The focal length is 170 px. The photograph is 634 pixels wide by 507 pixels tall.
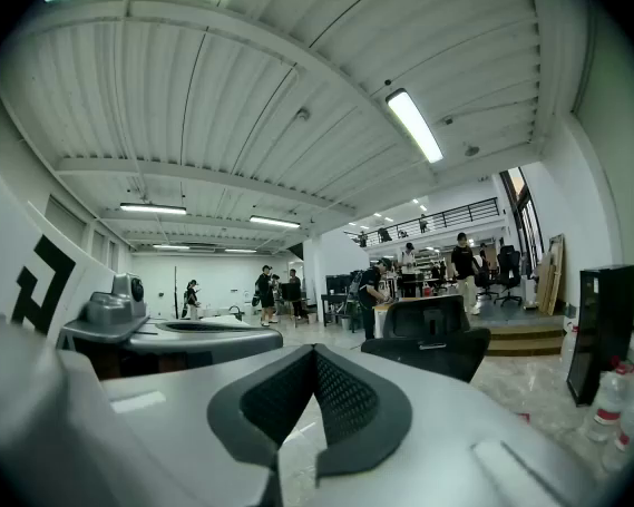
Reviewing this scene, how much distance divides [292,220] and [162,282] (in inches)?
214.31

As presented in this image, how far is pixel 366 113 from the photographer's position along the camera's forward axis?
4.954 feet

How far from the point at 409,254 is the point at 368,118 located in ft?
12.14

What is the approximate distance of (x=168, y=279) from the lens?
5042 millimetres

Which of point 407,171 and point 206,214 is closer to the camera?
point 407,171

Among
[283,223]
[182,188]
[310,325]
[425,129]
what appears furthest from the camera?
[310,325]

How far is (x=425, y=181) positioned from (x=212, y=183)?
12.126 ft

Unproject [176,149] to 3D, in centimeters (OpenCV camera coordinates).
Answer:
(-175.9, -132.5, 157.3)

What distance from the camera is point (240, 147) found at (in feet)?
6.07

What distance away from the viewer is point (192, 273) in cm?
539.2

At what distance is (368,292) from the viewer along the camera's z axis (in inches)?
107.10

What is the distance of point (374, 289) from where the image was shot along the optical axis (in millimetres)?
2681

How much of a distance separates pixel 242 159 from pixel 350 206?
2.74m

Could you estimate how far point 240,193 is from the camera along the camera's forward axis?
298.3cm

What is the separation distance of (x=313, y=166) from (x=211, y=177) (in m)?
1.52

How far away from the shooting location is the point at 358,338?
10.675 feet

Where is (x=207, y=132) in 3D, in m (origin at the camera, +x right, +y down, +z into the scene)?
(-1.230, -1.389, 1.487)

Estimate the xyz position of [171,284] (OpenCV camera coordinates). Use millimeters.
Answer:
(-5437, 1103, 5059)

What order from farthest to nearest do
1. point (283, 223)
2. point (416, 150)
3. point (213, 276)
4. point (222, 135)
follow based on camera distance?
point (213, 276)
point (283, 223)
point (416, 150)
point (222, 135)

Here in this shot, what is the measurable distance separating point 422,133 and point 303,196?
224.6 centimetres

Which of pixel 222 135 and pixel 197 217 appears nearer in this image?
pixel 222 135

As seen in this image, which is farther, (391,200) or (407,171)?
(391,200)

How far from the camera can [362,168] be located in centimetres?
256.1
